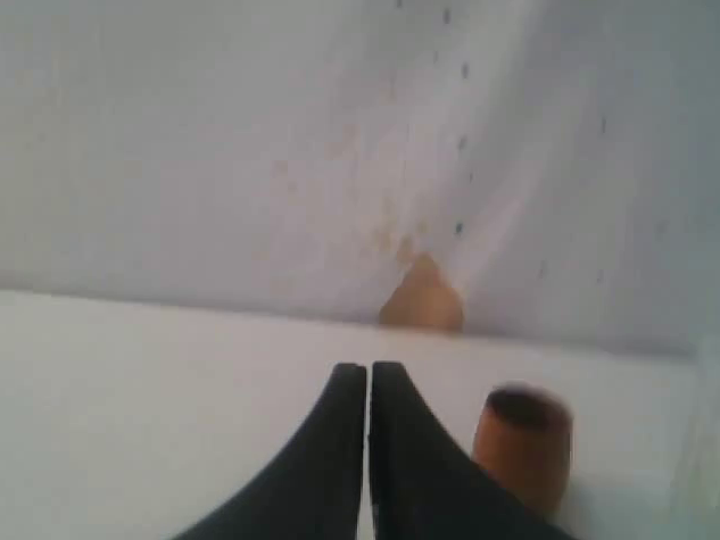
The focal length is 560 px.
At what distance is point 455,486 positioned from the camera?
0.073 meters

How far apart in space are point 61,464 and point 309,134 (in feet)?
1.390

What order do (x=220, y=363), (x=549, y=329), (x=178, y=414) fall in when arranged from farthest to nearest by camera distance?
(x=549, y=329)
(x=220, y=363)
(x=178, y=414)

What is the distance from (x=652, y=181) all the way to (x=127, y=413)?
2.036ft

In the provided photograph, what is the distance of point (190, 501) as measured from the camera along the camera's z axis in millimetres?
425

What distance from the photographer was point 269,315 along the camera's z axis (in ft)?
2.483

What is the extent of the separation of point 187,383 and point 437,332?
0.329 metres

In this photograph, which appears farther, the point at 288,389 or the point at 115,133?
the point at 115,133

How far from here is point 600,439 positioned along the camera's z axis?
0.545 m

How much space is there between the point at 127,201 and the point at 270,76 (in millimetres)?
247

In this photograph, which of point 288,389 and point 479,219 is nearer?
point 288,389

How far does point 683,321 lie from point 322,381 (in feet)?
1.516

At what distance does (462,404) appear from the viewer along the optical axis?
583 mm

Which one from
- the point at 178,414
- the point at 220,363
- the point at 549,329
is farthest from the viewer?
the point at 549,329

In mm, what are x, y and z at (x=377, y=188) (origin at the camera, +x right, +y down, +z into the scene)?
(21, -102, 692)

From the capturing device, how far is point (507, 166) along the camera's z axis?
0.672 metres

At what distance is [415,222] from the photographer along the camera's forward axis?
70.3cm

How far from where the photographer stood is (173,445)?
48.3 centimetres

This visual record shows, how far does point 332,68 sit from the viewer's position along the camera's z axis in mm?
643

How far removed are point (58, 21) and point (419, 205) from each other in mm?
472

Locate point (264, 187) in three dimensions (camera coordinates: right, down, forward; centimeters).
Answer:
(-12.0, -10.5, 70.0)

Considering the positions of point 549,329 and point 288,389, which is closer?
point 288,389

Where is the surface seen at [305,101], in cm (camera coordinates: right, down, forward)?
(-6.5, -20.0, 65.9)
